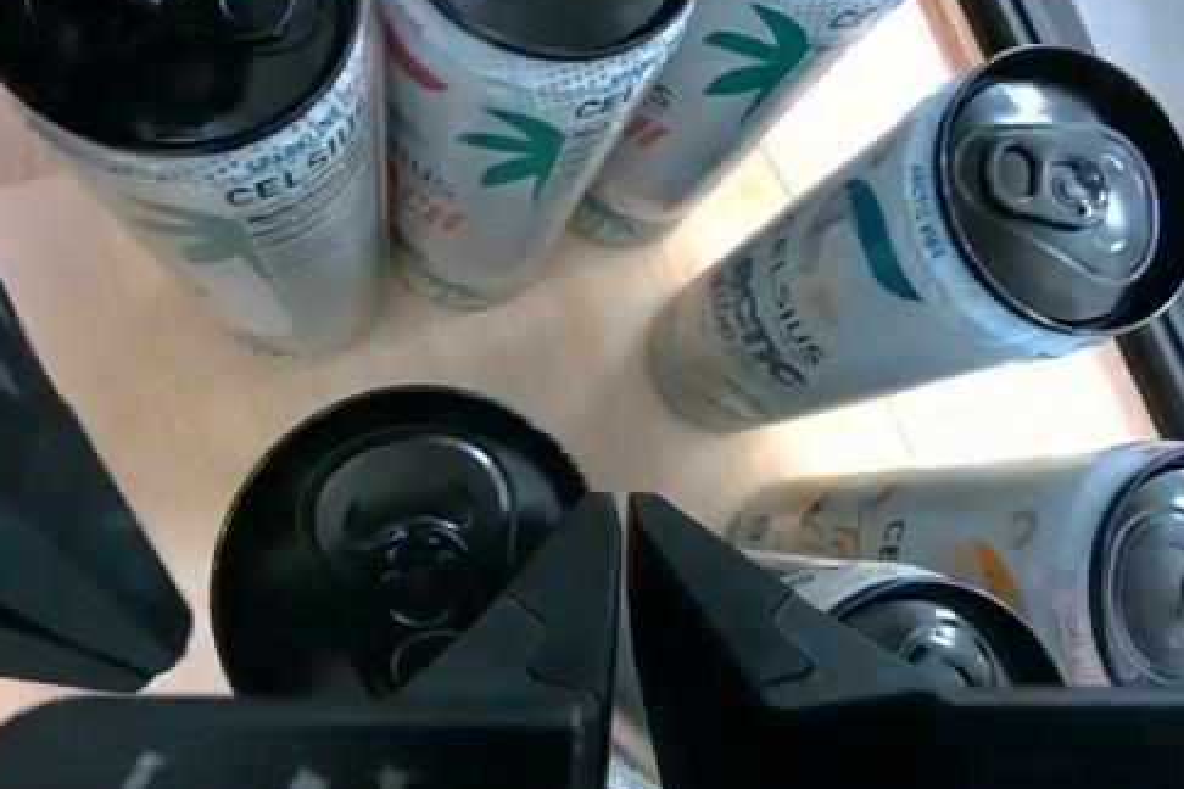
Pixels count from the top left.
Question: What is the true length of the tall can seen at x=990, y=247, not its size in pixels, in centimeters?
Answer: Approx. 15.7cm.

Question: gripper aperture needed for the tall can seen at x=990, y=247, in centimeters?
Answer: Approx. 4.7cm.

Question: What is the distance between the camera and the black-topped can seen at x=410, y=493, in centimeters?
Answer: Approx. 10.9cm.

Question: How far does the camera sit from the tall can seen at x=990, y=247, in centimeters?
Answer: Approx. 13.4cm.

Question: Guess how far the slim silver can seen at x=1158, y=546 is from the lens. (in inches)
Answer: Approx. 5.3in.

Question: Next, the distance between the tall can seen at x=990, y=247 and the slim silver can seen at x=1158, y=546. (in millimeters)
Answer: Approx. 58mm.

